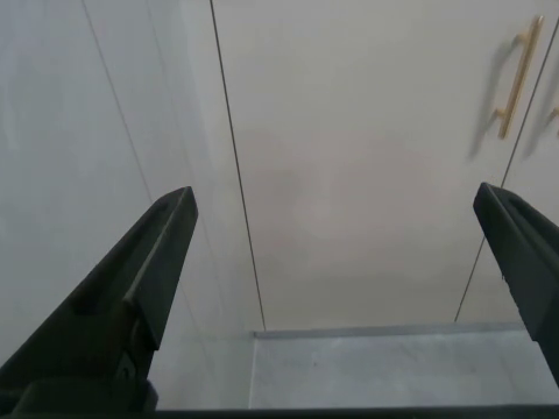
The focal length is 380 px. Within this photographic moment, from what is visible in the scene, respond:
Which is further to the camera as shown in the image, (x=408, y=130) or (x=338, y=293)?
(x=338, y=293)

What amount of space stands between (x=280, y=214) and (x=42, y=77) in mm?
394

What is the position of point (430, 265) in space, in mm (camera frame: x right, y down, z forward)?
(258, 97, 631)

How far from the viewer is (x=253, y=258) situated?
2.040ft

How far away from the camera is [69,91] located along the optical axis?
213mm

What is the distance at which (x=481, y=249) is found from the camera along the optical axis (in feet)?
2.005

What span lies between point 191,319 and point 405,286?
41.1 cm

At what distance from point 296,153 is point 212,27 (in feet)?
0.581

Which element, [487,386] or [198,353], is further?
[487,386]

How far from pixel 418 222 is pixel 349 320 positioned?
25.7cm

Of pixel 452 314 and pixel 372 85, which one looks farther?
pixel 452 314

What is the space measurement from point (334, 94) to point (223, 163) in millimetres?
171

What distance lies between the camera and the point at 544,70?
1.418 feet

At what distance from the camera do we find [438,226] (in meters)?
0.576

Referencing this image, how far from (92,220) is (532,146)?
1.749ft

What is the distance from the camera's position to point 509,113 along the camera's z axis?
0.446 m

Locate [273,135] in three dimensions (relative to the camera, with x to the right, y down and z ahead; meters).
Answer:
(-0.007, -0.094, 0.487)

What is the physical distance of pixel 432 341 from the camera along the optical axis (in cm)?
79.4

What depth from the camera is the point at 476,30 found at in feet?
1.318

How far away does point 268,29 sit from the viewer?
1.333 feet

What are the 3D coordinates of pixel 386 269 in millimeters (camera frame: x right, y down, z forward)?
(182, 102, 635)
